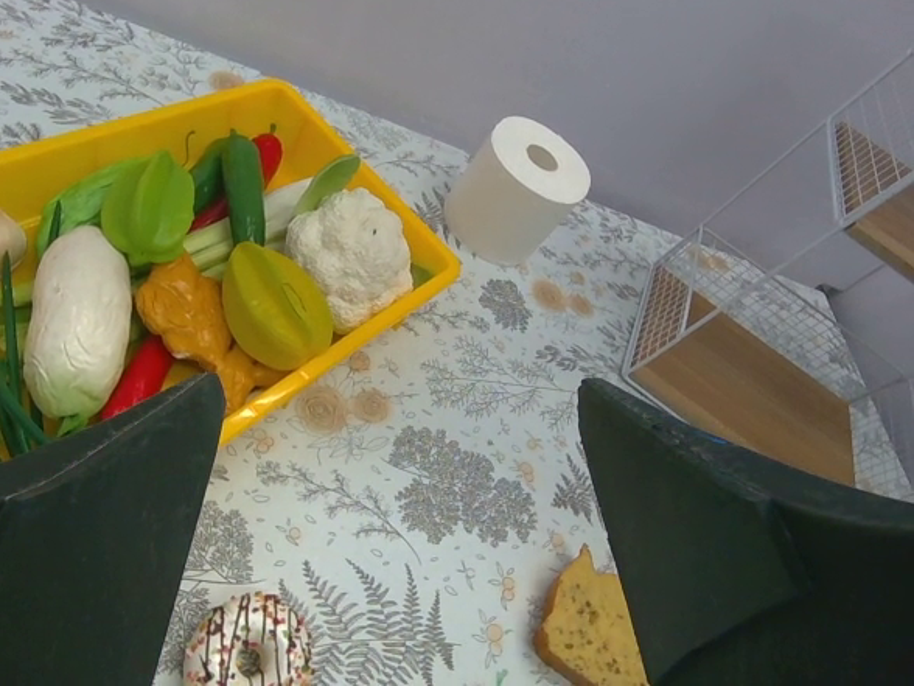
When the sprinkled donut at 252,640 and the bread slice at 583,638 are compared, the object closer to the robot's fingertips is the sprinkled donut.
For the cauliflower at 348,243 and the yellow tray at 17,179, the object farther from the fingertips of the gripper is the yellow tray.
